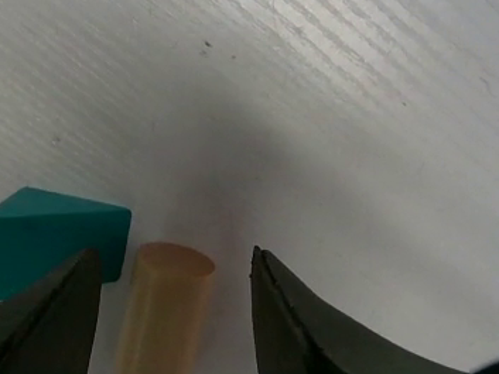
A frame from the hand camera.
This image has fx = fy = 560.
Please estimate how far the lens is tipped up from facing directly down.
15 deg.
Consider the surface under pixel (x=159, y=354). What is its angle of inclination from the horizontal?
11 deg.
